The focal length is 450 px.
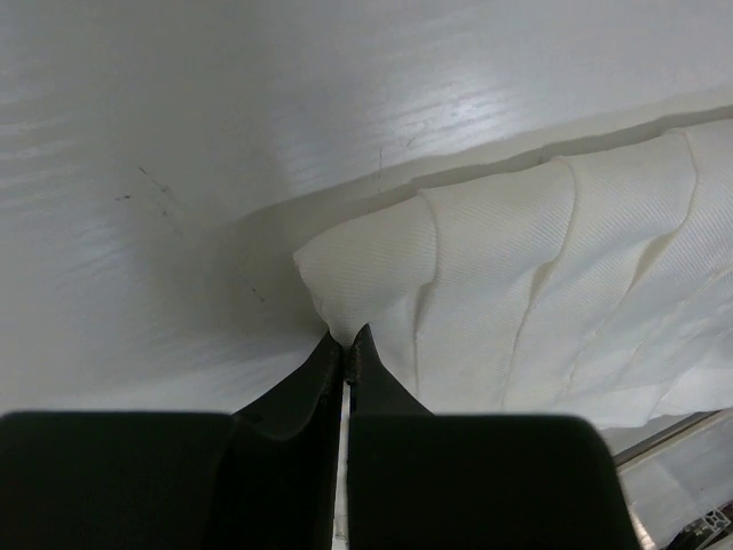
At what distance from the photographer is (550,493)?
3.0cm

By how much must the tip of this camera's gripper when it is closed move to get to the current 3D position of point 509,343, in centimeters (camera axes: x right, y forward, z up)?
(6.0, 2.0, -0.7)

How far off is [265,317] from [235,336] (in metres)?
0.010

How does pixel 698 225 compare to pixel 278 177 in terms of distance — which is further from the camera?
pixel 698 225

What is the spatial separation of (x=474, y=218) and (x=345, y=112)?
0.047 metres

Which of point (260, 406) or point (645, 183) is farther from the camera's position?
point (645, 183)

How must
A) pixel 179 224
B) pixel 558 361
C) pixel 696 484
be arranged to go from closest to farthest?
pixel 179 224
pixel 558 361
pixel 696 484

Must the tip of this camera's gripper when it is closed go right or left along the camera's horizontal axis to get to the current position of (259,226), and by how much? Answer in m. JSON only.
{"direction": "left", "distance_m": 0.021}

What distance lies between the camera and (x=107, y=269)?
10.6cm

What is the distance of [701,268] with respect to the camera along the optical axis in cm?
16.7

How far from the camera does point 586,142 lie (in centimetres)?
13.8

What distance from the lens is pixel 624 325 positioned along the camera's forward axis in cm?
18.6

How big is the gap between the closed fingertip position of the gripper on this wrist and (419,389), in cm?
4.3

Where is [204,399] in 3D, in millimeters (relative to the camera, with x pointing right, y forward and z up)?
(-52, 145, -39)

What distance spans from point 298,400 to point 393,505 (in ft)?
0.186

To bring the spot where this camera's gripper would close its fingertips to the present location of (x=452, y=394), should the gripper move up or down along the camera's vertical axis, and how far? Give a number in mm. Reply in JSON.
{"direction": "down", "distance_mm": 30}

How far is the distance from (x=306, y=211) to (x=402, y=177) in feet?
0.090

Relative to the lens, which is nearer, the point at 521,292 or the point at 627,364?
the point at 521,292

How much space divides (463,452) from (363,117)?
91mm

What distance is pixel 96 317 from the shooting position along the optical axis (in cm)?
11.3

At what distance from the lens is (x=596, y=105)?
0.131 m

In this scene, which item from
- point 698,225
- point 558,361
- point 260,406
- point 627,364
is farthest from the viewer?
point 627,364

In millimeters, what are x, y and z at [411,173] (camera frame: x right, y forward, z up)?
(12, 122, 29)

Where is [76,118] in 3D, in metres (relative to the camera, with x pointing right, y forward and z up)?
(-0.056, 0.085, 0.031)

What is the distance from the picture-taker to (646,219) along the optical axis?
0.143 m

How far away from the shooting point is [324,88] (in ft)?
0.326

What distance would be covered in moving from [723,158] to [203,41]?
6.35 inches
